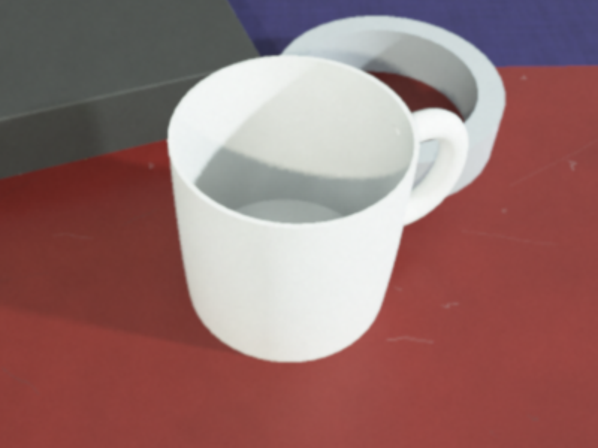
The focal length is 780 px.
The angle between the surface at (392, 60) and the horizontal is 90 degrees.
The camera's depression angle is 50 degrees.
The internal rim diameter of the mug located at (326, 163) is 7.4 centimetres.
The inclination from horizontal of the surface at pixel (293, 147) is 89 degrees.
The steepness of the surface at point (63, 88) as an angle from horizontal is 0 degrees.
